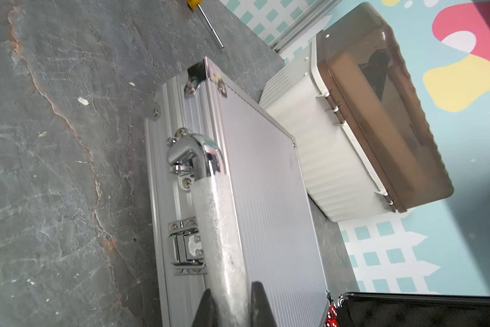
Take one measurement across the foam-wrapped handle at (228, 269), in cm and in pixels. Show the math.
Actual size ≈ 1.5 cm
Edges: (207, 273), (244, 267)
Size in pixels = √((244 - 207)² + (273 - 267)²) = 37 px
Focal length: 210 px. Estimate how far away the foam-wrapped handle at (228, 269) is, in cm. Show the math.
Depth = focal length · actual size / size in pixels = 210 · 1.5 / 37 = 8.5 cm
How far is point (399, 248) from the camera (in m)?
0.501
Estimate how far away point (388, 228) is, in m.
0.517
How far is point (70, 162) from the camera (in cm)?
16.7
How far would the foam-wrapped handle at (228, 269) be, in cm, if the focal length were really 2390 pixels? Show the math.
Depth = focal length · actual size / size in pixels = 2390 · 1.5 / 37 = 96.9 cm
